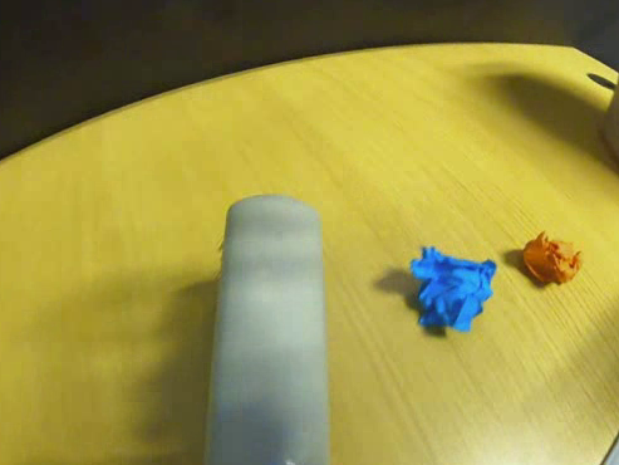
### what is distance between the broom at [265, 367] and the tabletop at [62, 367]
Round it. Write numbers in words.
Fourteen centimetres.

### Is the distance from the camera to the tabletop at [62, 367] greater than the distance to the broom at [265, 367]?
Yep.

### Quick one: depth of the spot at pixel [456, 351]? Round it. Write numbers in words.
Eighteen centimetres.

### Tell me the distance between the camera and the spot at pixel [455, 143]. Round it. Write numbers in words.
Twenty-nine centimetres.

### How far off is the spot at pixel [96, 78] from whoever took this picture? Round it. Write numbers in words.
Thirty centimetres.

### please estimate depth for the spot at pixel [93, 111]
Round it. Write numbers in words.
Thirty-three centimetres.

